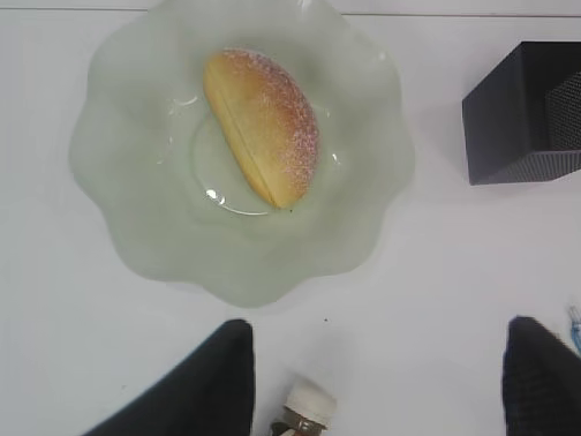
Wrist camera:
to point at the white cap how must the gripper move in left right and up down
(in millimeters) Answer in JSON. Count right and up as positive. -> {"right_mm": -44, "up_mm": -178}
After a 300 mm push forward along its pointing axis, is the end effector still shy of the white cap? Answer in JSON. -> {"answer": false}
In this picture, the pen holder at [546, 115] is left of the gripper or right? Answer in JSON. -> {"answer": "right"}
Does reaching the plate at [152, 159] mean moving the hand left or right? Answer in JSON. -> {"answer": "left"}
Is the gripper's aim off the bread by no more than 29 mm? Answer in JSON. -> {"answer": false}
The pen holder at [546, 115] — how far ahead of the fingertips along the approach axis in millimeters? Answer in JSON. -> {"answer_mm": 358}
